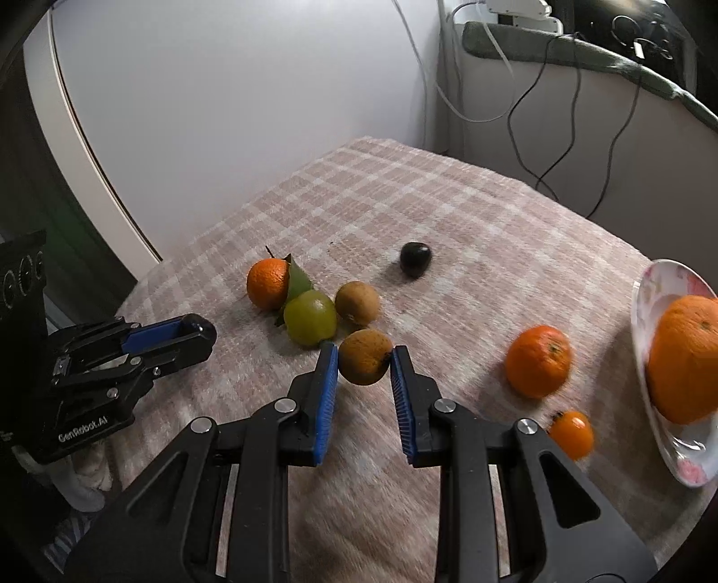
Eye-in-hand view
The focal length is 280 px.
How far apart, point to point, are the checked blanket at x=449, y=215 and the brown round fruit at x=365, y=357, in centimetres? -> 16.3
Ranking pixel x=334, y=332 and pixel x=256, y=249 by distance from the camera, which comes out farther? -> pixel x=256, y=249
How far does the small orange fruit at x=572, y=433 sit from the mandarin at x=539, y=361, in centimetres? -> 4.4
Depth of the brown round fruit at x=365, y=357 from the viewer, in centimetres? -> 11.5
I need the actual distance from the green fruit at x=311, y=319 to pixel x=286, y=386, not the on-screen one. Answer in centimetres. -> 4.4
